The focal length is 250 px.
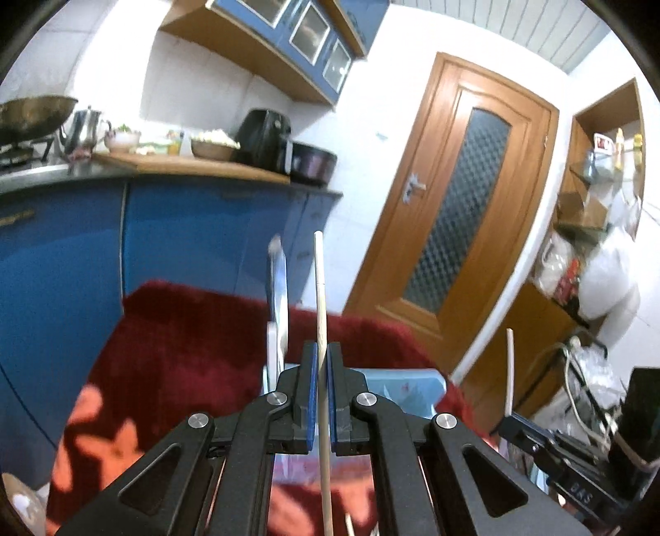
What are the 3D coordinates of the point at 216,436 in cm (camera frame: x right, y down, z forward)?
(-3.3, 4.7, 6.3)

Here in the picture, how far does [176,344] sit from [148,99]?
93.9 centimetres

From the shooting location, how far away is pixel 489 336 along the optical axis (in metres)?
1.243

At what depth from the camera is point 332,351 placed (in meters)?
0.111

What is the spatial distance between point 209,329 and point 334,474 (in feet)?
0.878

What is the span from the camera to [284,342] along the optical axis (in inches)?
7.84

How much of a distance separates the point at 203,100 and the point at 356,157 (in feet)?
2.968

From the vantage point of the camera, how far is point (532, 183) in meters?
1.010

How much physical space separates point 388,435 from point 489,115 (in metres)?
1.664

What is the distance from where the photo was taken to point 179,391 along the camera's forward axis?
0.239 metres

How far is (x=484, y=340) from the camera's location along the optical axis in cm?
129.3

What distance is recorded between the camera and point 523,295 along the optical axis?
3.385 feet

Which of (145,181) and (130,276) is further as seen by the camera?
(130,276)

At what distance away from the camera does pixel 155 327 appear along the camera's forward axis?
1.008 feet

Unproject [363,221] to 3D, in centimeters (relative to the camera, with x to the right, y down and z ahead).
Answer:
(22.9, -35.7, 145.6)

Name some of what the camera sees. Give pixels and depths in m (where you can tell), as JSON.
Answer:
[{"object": "pale wooden chopstick", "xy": [318, 288]}, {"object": "wooden door", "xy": [458, 198], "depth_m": 1.230}]

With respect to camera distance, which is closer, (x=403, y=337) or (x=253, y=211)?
(x=403, y=337)

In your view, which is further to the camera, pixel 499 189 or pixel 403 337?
pixel 499 189
